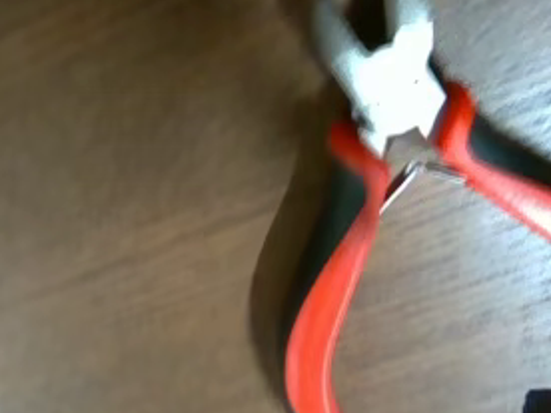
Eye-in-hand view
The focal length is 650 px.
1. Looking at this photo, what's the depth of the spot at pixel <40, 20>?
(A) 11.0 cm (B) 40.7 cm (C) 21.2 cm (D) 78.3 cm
(A)
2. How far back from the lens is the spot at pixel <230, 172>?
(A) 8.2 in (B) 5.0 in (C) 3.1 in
(B)
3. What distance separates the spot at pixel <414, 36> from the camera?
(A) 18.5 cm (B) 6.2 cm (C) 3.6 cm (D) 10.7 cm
(D)
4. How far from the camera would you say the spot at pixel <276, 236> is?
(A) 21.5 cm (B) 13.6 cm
(B)
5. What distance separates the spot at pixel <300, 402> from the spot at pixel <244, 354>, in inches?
0.7 in
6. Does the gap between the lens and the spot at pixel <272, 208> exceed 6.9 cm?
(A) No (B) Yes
(B)
